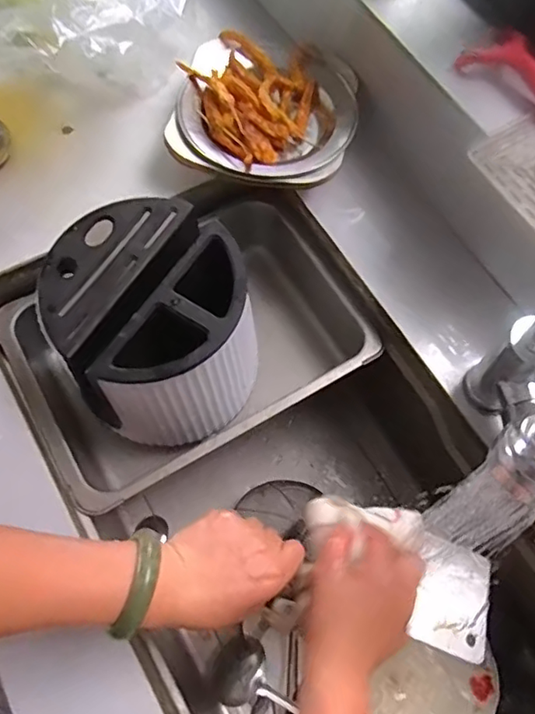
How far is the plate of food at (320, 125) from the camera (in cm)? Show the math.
Endpoints: (167, 123), (358, 123)
Physical size: about 21.2 cm
Size in the image = 358 - 167 = 191 px
Focal length: about 560 px
Distance from the camera = focal length * physical size / size in the image = 560 * 21.2 / 191 = 62.2 cm
